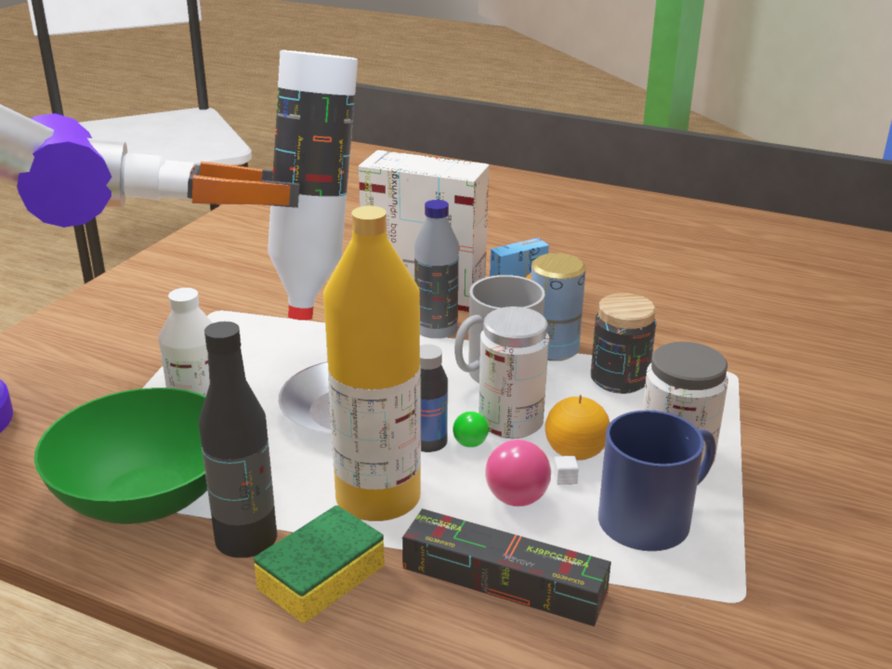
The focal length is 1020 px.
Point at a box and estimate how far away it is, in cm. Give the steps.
Pixel: (507, 566)
Opposite edges: (404, 533), (606, 595)
Apparent size = sqrt((606 - 404)^2 + (595 - 533)^2) = 211 px
Actual size ≈ 18.9 cm
Distance from the camera = focal length * actual size / apparent size = 1020 * 18.9 / 211 = 91.4 cm
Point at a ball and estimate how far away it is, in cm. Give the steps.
Pixel: (518, 473)
Opposite edges: (518, 439), (518, 505)
Apparent size = 505 - 439 = 66 px
Actual size ≈ 6.4 cm
Distance from the camera = focal length * actual size / apparent size = 1020 * 6.4 / 66 = 98.9 cm
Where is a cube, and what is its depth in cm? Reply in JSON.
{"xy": [566, 470], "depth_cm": 105.3}
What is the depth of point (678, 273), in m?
1.499
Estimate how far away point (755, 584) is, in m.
0.938
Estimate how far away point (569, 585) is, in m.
0.880
